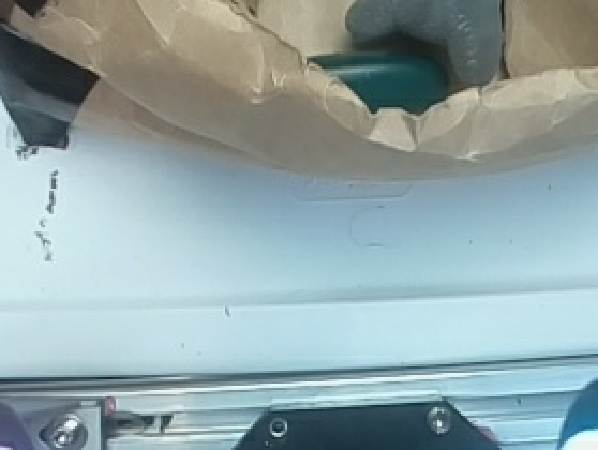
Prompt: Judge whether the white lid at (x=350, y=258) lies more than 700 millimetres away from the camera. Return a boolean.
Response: false

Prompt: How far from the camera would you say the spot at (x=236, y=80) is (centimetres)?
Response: 15.6 centimetres

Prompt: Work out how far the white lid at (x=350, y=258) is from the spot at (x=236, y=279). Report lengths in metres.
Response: 0.045 metres

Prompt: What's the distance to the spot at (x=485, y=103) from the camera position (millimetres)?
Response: 150 millimetres

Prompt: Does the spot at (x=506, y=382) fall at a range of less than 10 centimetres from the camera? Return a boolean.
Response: false

